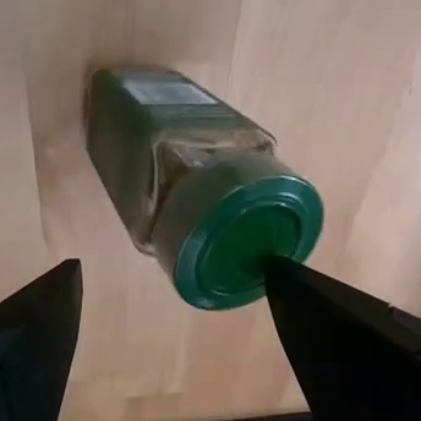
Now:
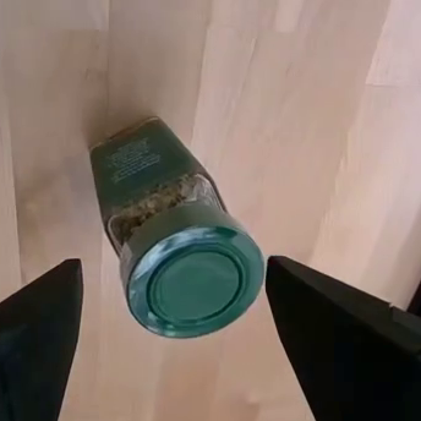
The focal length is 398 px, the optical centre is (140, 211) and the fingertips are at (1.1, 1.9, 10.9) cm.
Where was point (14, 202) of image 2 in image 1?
[31, 147]
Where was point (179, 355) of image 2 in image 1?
[212, 321]
